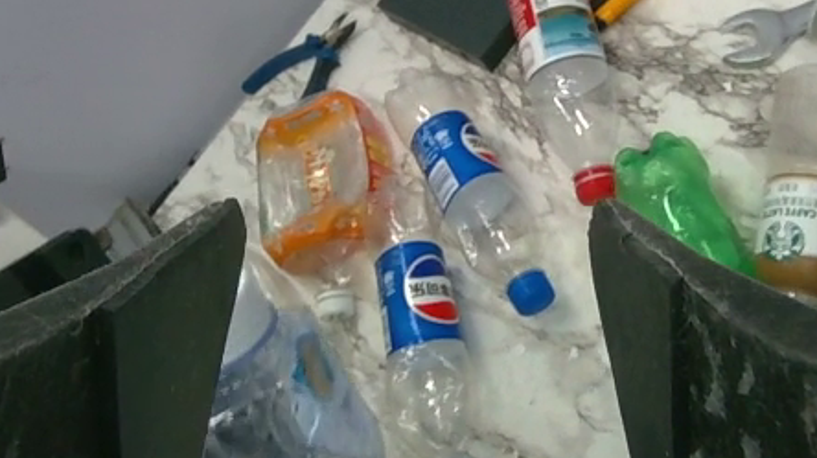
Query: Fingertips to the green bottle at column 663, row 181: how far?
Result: 334 mm
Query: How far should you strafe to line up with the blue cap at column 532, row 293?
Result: 67 mm to the right
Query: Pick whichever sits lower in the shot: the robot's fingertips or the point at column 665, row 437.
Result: the point at column 665, row 437
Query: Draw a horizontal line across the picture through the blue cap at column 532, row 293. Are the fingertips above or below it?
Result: above
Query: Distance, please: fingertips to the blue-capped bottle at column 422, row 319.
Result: 370 mm
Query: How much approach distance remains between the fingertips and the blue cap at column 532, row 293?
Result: 144 mm
